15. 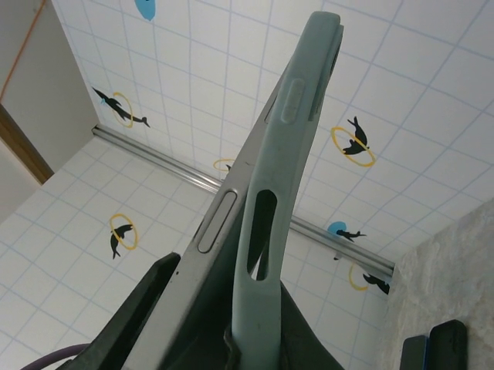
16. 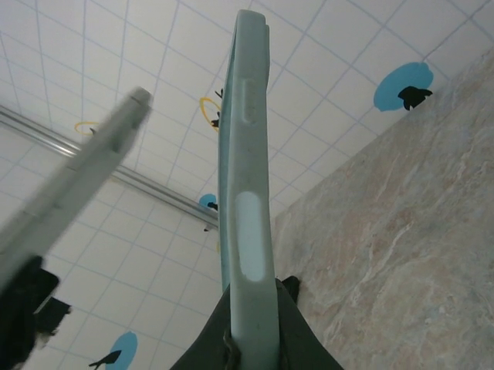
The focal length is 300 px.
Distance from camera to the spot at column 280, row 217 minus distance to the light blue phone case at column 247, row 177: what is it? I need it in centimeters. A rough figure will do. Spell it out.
Sixty-six centimetres
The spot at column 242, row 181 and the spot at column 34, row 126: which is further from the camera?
The spot at column 34, row 126
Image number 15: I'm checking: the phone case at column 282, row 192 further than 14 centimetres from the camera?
No
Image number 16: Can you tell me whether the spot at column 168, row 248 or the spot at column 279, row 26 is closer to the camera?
The spot at column 279, row 26
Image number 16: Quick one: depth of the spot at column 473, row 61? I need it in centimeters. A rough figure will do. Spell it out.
Thirty-seven centimetres
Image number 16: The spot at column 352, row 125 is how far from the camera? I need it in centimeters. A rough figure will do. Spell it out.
Fifty-one centimetres
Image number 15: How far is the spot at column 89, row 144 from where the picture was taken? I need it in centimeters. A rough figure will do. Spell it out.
Ninety-two centimetres
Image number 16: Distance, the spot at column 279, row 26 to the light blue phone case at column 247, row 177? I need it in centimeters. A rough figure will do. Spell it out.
Forty-one centimetres
